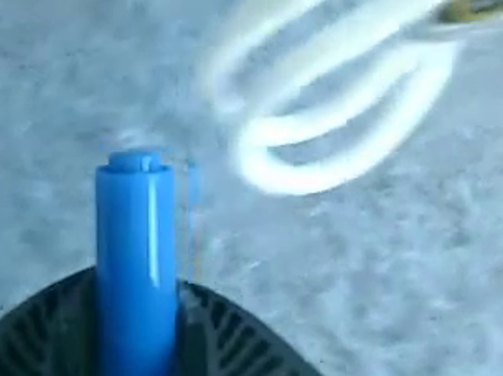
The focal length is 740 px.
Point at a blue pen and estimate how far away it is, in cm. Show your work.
Location: (137, 300)
Opposite edges: (99, 349), (175, 349)
Span in the image = 175 - 99 = 76 px
Real span ≈ 1.2 cm
Distance = focal length · real span / span in the image = 740 · 1.2 / 76 = 11.7 cm
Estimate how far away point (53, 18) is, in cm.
18.1
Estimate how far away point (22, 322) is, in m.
0.112
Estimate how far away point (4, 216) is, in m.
0.175
